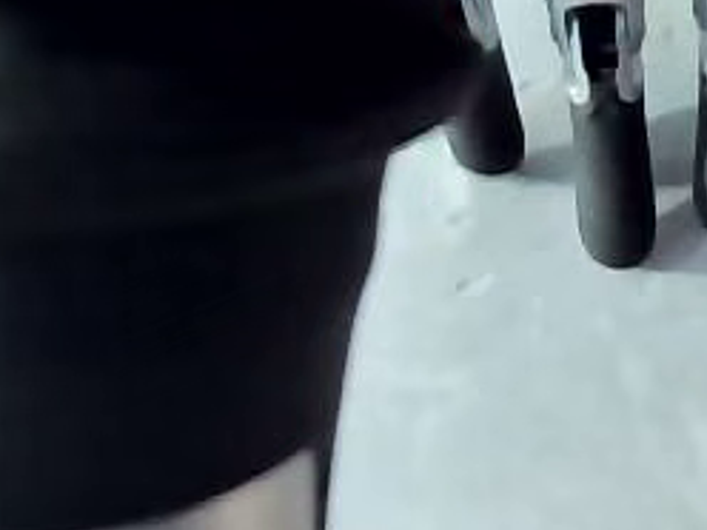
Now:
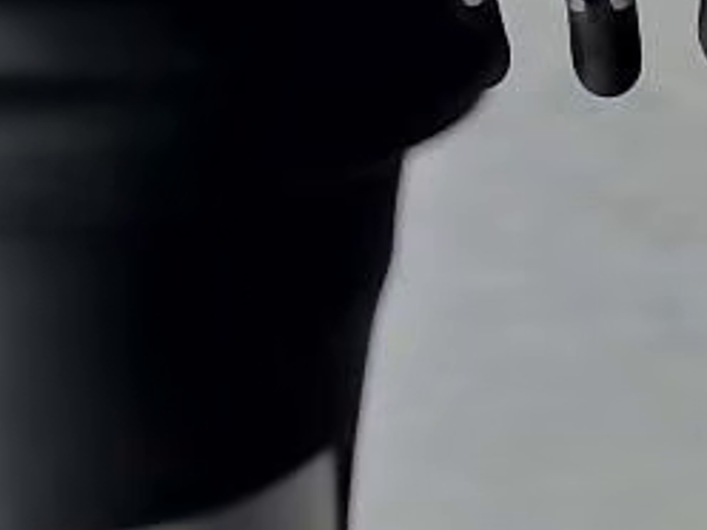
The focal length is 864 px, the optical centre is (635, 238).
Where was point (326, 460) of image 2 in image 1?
on the gripper
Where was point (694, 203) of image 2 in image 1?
out of view
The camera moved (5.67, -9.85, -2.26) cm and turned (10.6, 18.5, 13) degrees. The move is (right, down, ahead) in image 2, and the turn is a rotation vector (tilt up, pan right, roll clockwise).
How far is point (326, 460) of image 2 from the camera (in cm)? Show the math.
In image 1: it moves with the camera, so can't triangulate
Depth by eye ~ 6.6 cm
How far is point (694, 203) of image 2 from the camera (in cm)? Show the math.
In image 1: out of view, so can't triangulate
Depth by eye ~ 26.9 cm
